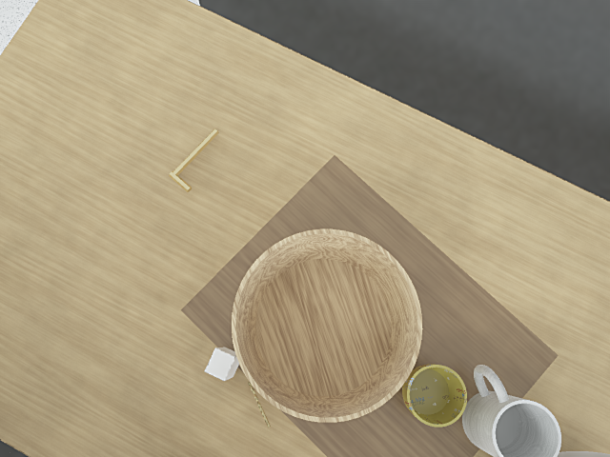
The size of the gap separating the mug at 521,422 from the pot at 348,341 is 7.8 centimetres.
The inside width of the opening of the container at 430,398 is 5.9 centimetres.
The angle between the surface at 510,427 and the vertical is 90 deg.
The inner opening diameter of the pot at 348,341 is 17.9 centimetres.
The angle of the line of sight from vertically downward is 12 deg.
